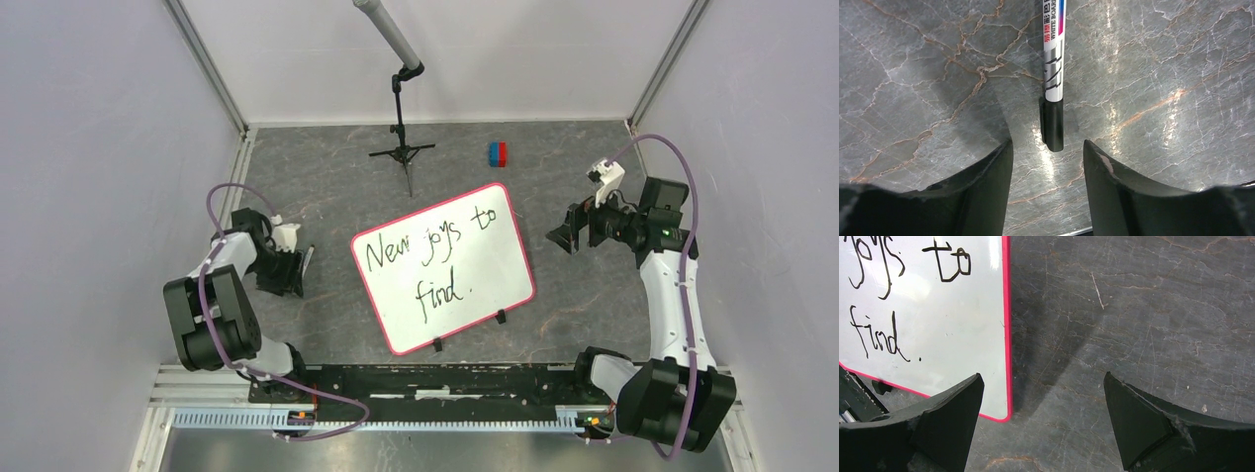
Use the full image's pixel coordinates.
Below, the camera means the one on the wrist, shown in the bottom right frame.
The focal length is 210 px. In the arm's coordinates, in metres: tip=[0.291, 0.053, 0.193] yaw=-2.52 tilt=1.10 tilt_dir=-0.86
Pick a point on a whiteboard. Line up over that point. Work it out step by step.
Whiteboard: pixel (966, 344)
Going straight down, the gripper lands at: (1064, 389)
Offset right in the image: about -0.109 m
Offset up in the image: about 0.050 m
Image right, in the arm's axes = (cos(yaw), sin(yaw)) = (cos(-2.52), sin(-2.52)) = (-0.813, -0.582)
Image up, in the arm's axes = (-sin(yaw), cos(yaw)) = (0.582, -0.813)
Move = offset right * image right + offset up * image up = -0.109 * (-0.813, -0.582) + 0.050 * (0.582, -0.813) = (0.118, 0.023) m
Target = tip + move = (0.291, 0.053) + (0.118, 0.023) = (0.409, 0.076) m
Distance to move = sqrt(0.118^2 + 0.023^2) = 0.120 m
Lined up before moving (within 0.02 m)? 0.120 >= 0.02, so no
